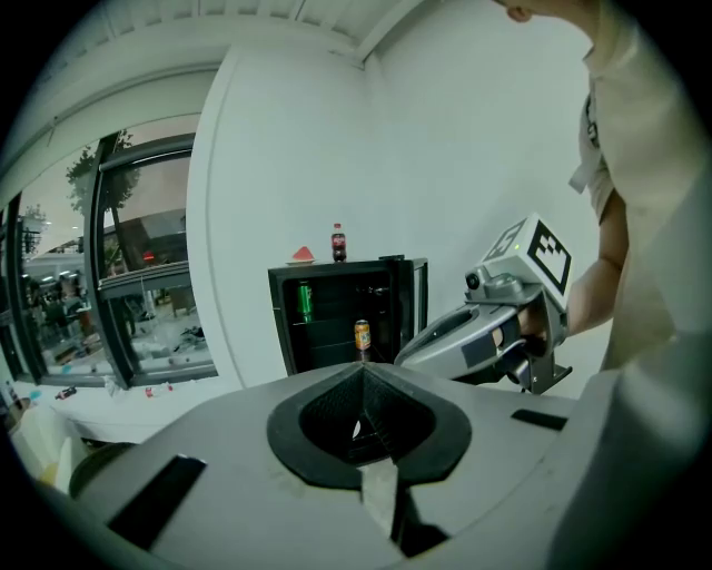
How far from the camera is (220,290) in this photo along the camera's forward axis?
602mm

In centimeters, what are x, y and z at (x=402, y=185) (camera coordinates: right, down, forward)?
(23.3, -54.7, 84.3)

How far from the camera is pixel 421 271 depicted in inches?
30.23

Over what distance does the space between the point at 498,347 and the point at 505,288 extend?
51mm

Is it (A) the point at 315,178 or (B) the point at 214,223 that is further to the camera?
(A) the point at 315,178

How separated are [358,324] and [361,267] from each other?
0.296 m

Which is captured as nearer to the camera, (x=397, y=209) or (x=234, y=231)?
(x=234, y=231)

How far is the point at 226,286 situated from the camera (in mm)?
610

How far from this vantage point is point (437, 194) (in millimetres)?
685

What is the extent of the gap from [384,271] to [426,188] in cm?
54.6

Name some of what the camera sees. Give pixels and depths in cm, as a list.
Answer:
- cola bottle (337, 242): 67.0 cm

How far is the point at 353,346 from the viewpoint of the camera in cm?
76.6

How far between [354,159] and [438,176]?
0.429 meters

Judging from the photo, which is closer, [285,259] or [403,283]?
[403,283]

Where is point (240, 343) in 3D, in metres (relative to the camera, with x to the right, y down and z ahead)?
(-0.550, 0.276, 0.658)

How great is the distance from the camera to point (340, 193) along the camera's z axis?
2.447 ft

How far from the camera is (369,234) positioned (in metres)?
0.838

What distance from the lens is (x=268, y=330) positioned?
700mm
